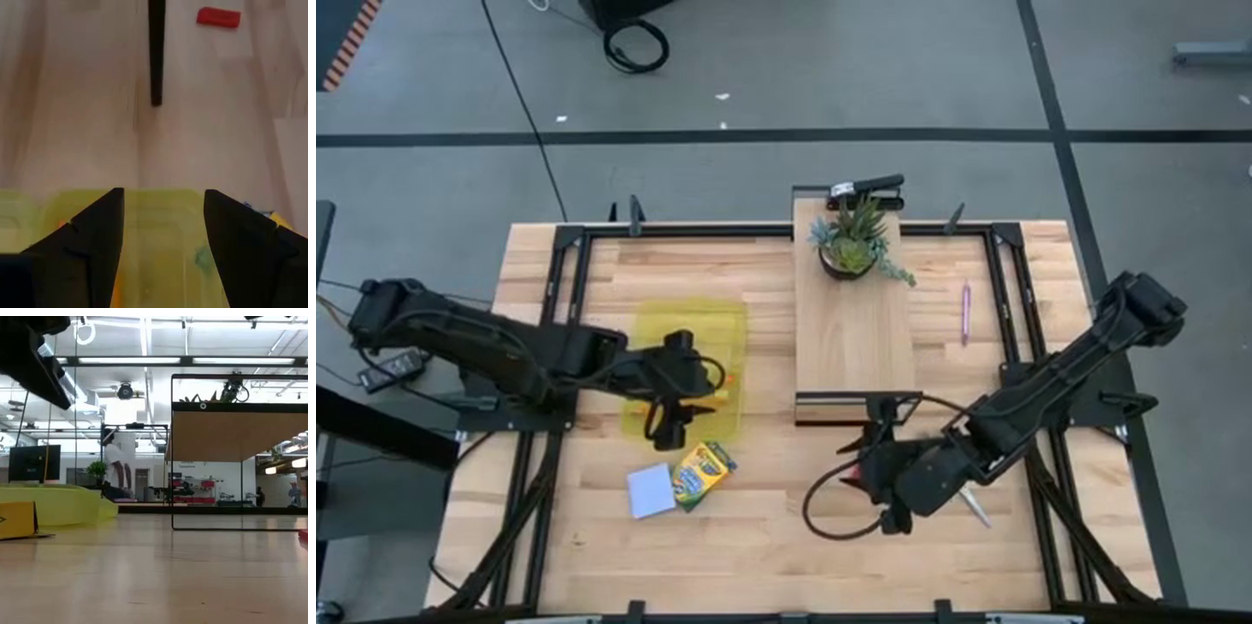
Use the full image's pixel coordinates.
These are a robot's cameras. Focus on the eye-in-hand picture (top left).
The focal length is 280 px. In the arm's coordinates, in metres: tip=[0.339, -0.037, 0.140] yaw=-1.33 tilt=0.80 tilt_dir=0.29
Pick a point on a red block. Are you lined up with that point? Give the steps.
Red block: at (218, 17)
Where the gripper would land, going straight down: (165, 251)
Error right in the image ~ 0.074 m
Error up in the image ~ 0.263 m
Image right, in the arm's axes = (cos(yaw), sin(yaw)) = (cos(-1.33), sin(-1.33)) = (0.238, -0.971)
Image up, in the arm's axes = (-sin(yaw), cos(yaw)) = (0.971, 0.238)
Move = error right * image right + error up * image up = 0.074 * (0.238, -0.971) + 0.263 * (0.971, 0.238) = (0.273, -0.009) m
Target = tip + move = (0.339, -0.037) + (0.273, -0.009) = (0.612, -0.046) m
Length of the move = sqrt(0.273**2 + (-0.009)**2) = 0.273 m
Lined up (within 0.02 m)? 0.273 >= 0.02, so no
